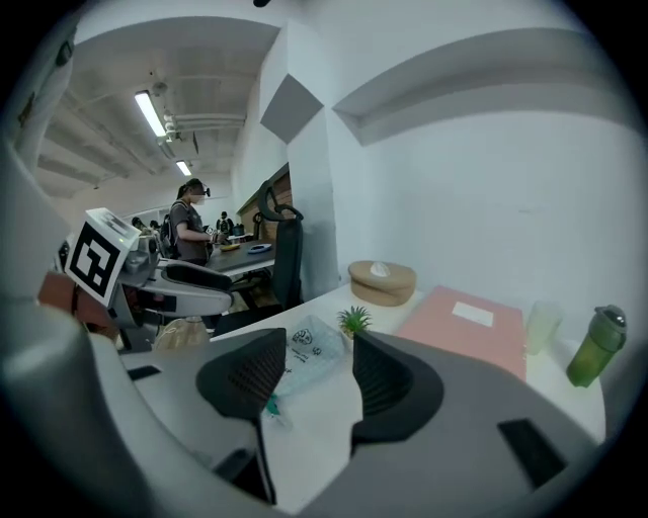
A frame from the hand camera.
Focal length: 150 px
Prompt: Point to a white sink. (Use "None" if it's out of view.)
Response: None

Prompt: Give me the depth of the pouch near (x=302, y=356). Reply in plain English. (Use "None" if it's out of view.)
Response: In camera coordinates, the pouch near (x=302, y=356) has a depth of 0.259 meters.

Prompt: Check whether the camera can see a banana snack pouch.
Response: no

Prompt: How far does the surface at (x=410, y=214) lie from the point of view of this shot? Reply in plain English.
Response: The camera sees the surface at (x=410, y=214) at a depth of 0.509 meters.

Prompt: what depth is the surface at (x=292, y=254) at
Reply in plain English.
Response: Seen from the camera, the surface at (x=292, y=254) lies at a depth of 0.545 meters.

